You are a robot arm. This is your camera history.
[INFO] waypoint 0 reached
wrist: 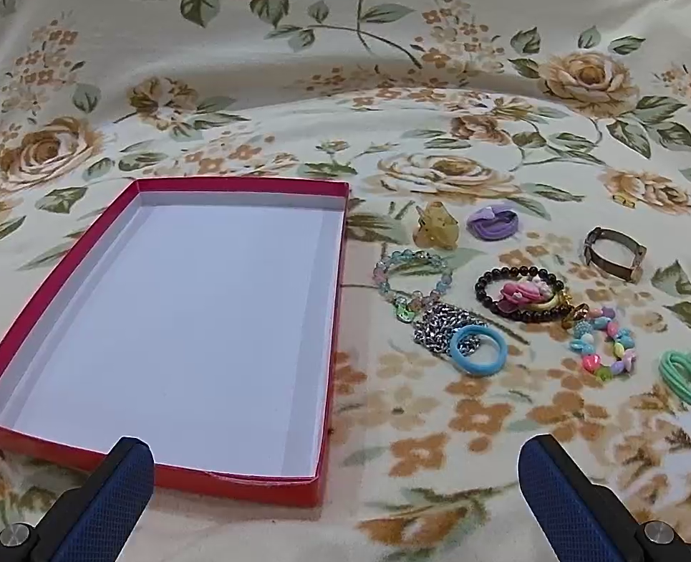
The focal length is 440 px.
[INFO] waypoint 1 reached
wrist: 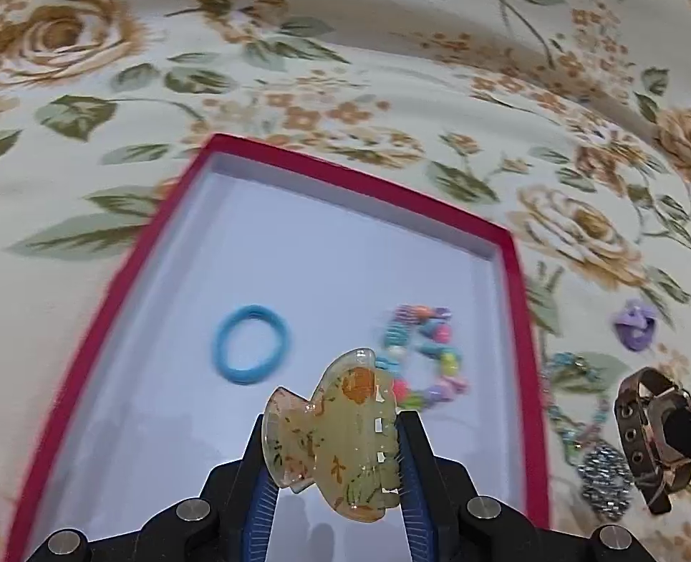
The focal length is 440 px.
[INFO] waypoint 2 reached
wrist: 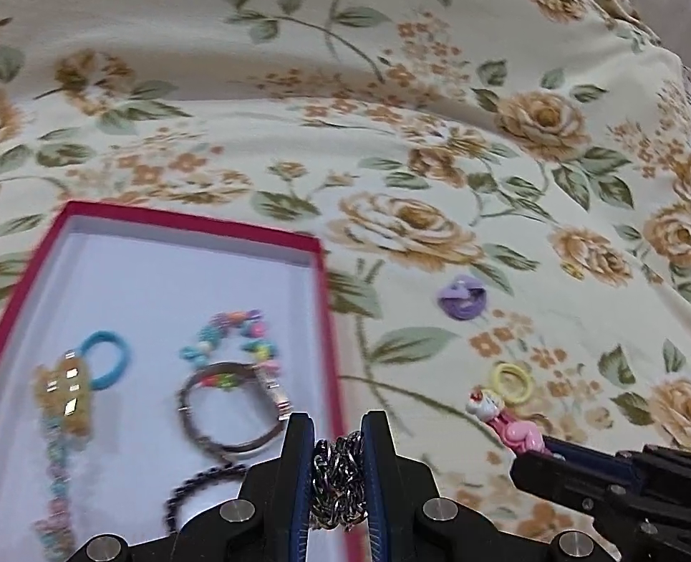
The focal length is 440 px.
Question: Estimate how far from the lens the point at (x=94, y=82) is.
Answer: 43.0 centimetres

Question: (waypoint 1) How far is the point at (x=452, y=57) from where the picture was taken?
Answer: 47.0 centimetres

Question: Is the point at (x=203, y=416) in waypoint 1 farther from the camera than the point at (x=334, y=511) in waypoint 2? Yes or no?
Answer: yes

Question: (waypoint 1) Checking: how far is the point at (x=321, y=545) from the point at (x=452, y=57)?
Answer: 50.8 centimetres

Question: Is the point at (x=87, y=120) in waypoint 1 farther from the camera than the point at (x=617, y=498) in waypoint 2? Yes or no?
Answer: yes

